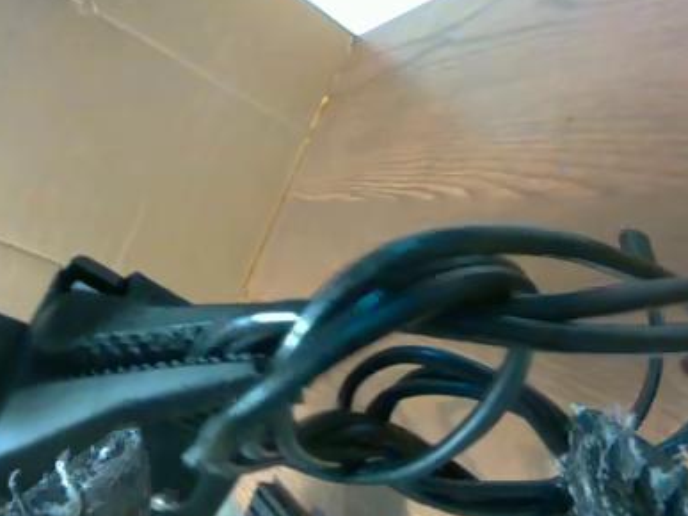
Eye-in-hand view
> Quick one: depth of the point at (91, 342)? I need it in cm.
15.5
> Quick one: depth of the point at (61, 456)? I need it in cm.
13.9
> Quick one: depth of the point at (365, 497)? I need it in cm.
57.3
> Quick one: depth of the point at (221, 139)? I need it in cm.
101.1
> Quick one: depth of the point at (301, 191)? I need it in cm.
103.0
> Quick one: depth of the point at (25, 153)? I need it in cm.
86.9
